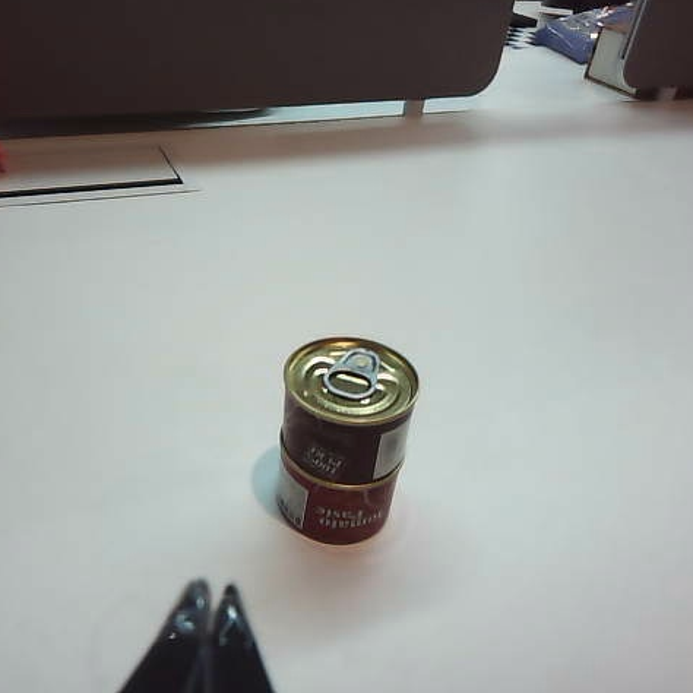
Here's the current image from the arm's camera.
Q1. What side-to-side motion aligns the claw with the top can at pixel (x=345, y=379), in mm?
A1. Something like 35 millimeters right.

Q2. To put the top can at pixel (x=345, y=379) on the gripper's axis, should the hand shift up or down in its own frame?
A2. It's down.

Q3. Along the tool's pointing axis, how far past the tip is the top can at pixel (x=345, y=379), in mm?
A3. 161 millimeters ahead.

